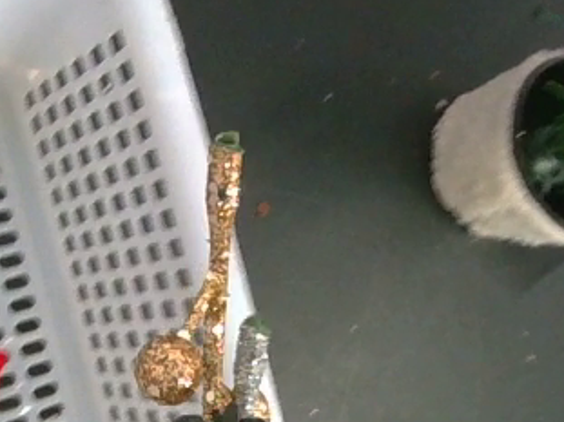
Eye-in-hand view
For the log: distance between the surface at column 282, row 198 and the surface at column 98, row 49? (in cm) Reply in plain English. Roughly 14.7 centimeters.
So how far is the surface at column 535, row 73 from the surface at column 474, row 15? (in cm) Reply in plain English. About 9.1 centimeters apart.
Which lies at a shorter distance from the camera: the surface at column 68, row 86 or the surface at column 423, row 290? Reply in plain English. Should be the surface at column 68, row 86.
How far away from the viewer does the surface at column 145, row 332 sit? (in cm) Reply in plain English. Close to 26.0 centimeters.
